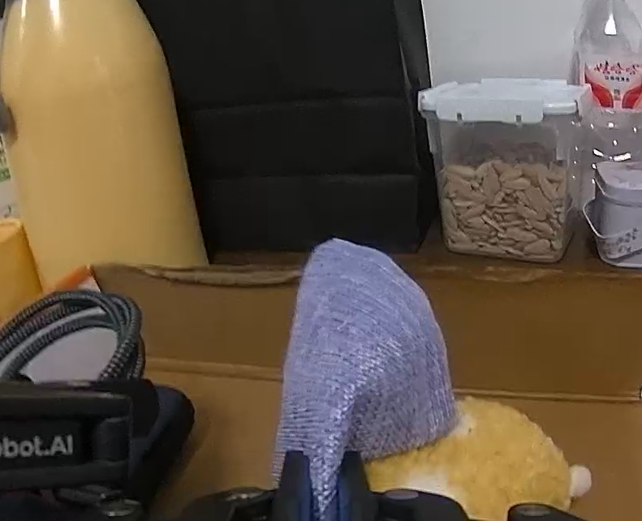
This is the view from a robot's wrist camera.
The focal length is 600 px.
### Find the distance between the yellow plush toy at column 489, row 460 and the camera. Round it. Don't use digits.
Eighteen centimetres

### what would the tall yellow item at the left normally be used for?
It looks like a bottle, so it would normally hold drinks.

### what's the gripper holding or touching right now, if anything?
It seems to be pinching the lower end of the light purple knitted cloth between its dark fingers.

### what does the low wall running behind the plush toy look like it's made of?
brown cardboard

